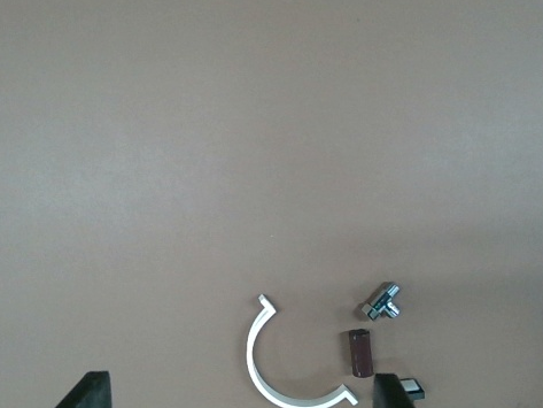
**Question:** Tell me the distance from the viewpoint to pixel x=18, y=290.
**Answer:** 23.9 inches

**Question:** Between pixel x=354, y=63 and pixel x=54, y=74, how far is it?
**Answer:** 16.1 inches

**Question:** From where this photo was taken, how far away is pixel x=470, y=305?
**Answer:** 24.8 inches

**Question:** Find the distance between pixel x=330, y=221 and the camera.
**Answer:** 24.5 inches

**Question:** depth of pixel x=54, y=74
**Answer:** 24.0 inches

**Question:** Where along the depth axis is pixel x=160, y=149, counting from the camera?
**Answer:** 24.2 inches

